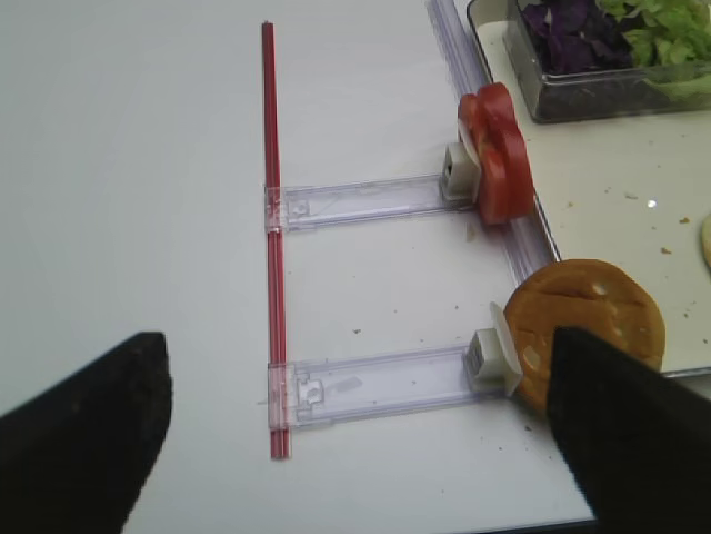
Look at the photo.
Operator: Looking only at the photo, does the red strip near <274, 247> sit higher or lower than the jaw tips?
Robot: higher
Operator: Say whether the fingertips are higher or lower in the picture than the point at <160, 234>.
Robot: lower
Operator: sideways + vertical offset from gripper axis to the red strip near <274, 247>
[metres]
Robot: 0.057 metres to the left / 0.076 metres down
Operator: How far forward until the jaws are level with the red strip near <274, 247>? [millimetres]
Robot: roughly 257 millimetres
